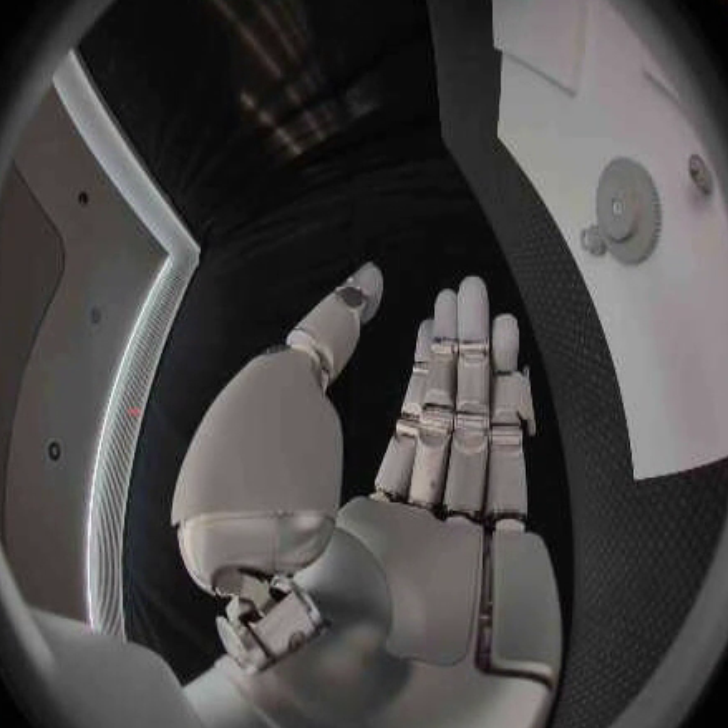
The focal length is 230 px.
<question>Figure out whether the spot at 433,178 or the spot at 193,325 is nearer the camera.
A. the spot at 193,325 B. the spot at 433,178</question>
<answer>B</answer>
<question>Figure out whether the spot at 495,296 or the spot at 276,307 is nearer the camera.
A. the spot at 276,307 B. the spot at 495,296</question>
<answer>B</answer>
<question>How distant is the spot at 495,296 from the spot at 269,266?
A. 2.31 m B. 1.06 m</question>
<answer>B</answer>
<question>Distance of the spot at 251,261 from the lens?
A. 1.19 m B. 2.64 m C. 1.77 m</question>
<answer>A</answer>
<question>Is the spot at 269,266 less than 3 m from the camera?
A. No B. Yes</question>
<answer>B</answer>
